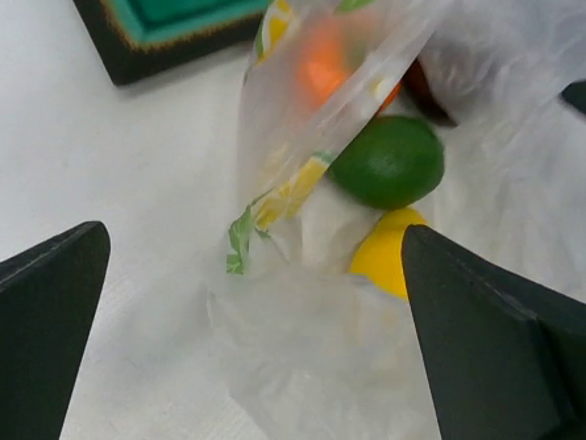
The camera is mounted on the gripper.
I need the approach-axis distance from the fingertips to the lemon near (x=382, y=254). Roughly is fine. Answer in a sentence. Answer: Along where the gripper points, the separation between its tips and the lemon near (x=382, y=254) is 10 cm.
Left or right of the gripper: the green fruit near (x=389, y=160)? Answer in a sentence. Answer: The lateral correction needed for the green fruit near (x=389, y=160) is to the right.
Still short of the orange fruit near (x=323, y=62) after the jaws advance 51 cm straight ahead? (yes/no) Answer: No.
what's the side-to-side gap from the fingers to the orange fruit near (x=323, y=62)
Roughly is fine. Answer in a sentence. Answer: The lateral move that lines the hand up with the orange fruit near (x=323, y=62) is 4 cm right.
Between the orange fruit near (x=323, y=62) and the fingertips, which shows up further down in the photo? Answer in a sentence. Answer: In the photo, the fingertips appear further down.
